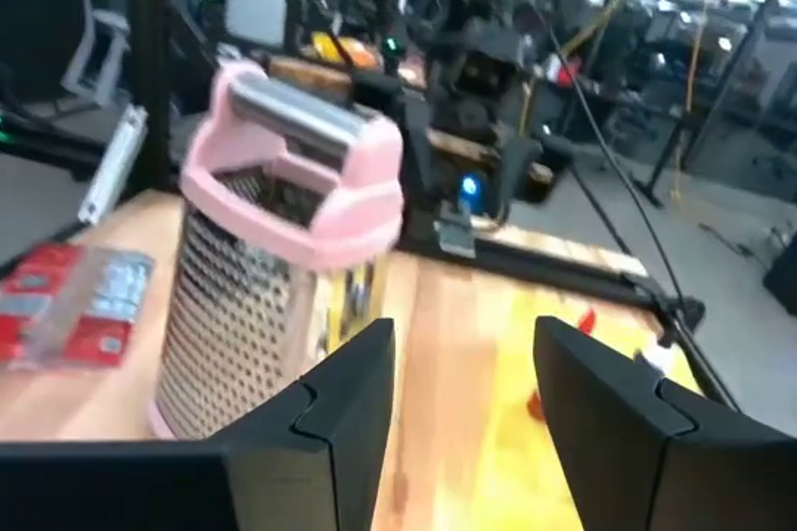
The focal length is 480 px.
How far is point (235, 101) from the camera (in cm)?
24.9
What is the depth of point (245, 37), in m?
1.740
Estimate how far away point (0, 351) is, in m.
0.354
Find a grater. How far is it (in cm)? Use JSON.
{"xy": [290, 179], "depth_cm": 30.9}
